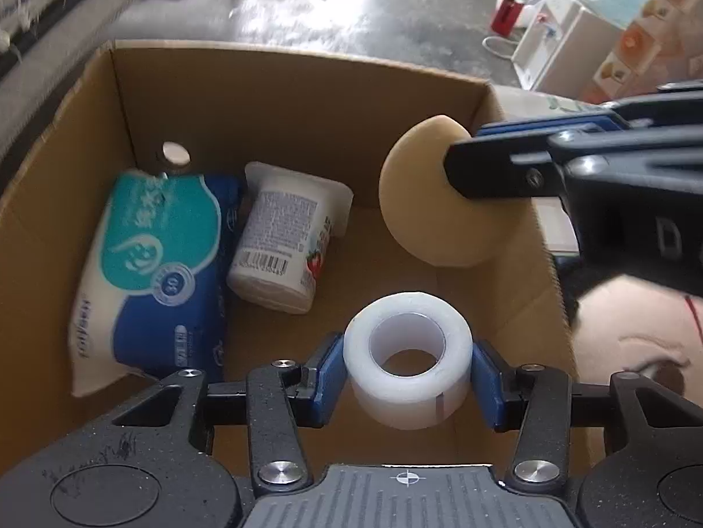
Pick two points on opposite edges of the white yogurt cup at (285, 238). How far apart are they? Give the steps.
Physical size ≈ 7.3 cm
Edges: (269, 308), (301, 173)
Apparent size = √((301 - 269)² + (308 - 173)²) = 139 px
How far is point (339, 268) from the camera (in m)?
0.26
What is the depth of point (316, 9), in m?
1.18
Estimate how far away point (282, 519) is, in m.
0.05
